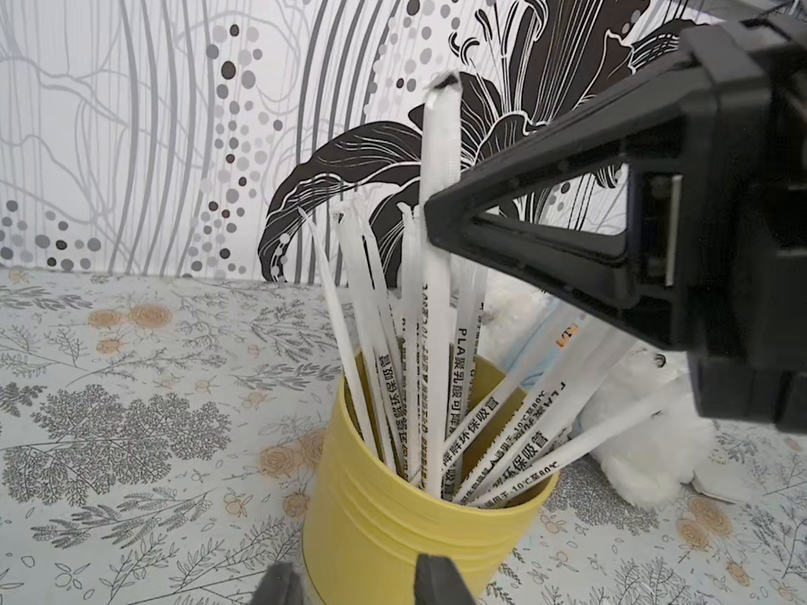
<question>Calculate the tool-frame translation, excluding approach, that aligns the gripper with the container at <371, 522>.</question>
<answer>Right 0.8 centimeters, down 10.5 centimeters.</answer>
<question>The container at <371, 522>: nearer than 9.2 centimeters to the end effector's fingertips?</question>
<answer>No.</answer>
